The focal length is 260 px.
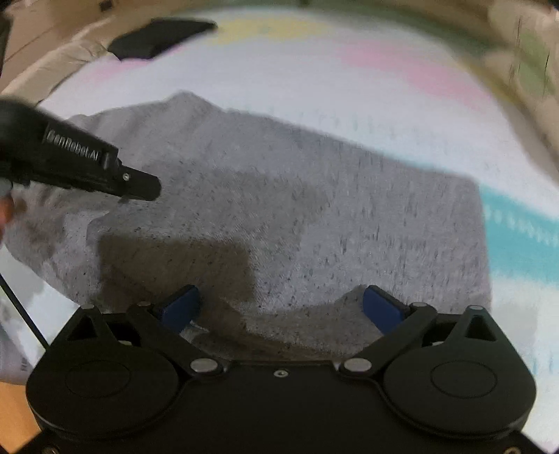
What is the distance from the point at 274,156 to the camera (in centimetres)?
20.4

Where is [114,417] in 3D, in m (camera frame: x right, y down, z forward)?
(-0.034, 0.037, 0.033)

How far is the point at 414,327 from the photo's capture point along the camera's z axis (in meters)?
0.073

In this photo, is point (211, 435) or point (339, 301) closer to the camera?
point (211, 435)

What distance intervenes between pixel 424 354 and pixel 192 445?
0.058m

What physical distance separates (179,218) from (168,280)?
0.046 meters

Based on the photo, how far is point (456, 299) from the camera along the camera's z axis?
14.0cm

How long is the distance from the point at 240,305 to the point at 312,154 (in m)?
0.131

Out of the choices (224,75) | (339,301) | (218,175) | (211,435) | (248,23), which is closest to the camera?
(211,435)

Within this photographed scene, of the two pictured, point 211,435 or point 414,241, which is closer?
point 211,435

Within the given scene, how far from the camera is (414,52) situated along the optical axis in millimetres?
434

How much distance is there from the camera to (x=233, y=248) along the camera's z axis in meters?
0.161

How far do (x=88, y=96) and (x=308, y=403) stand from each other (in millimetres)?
554

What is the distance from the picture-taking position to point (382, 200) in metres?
0.183

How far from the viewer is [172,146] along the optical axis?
21.0 centimetres

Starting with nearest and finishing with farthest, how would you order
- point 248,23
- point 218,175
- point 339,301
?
point 339,301
point 218,175
point 248,23

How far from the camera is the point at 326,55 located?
0.370 m

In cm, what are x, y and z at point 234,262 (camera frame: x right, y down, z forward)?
(-3.1, 1.8, 15.7)

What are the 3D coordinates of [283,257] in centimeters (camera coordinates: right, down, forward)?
(-0.1, 1.6, 15.9)

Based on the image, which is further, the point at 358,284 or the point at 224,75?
the point at 224,75

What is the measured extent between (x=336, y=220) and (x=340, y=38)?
0.489 metres

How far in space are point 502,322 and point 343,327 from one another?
0.439ft

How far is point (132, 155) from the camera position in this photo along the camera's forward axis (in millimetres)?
207
